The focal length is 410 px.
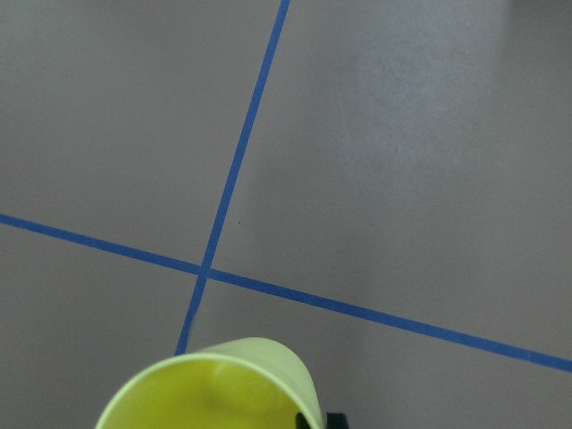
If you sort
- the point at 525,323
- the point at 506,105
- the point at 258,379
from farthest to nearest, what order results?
the point at 506,105 → the point at 525,323 → the point at 258,379

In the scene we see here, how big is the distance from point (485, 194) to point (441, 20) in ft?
0.631

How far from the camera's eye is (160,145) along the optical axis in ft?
1.469

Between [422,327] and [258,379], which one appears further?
[422,327]

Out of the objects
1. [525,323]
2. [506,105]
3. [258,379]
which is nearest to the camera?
[258,379]

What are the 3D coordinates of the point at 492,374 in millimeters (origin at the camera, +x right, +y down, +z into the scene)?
(184, 145, 367)

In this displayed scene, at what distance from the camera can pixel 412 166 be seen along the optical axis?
41.0 centimetres

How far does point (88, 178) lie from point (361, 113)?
302mm

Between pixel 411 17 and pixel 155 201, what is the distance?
337 millimetres

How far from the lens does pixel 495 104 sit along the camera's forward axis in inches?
16.19

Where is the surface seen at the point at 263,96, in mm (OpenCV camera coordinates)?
(-25, -126, 444)

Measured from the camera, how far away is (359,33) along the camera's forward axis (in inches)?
17.48

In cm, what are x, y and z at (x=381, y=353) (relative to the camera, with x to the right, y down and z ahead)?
(8.8, 13.0, 38.2)

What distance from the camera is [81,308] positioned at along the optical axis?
1.392ft

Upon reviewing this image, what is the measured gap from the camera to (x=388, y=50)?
0.436 m

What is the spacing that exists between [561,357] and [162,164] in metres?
0.426

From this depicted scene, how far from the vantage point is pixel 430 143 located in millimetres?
412

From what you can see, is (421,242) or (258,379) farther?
(421,242)

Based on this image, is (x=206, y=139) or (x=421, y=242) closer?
(x=421, y=242)

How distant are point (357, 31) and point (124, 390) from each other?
0.418 meters

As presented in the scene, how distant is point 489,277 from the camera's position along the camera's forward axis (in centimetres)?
38.2

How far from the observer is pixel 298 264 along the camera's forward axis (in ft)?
1.333

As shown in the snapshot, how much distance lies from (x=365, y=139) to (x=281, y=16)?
6.78 inches
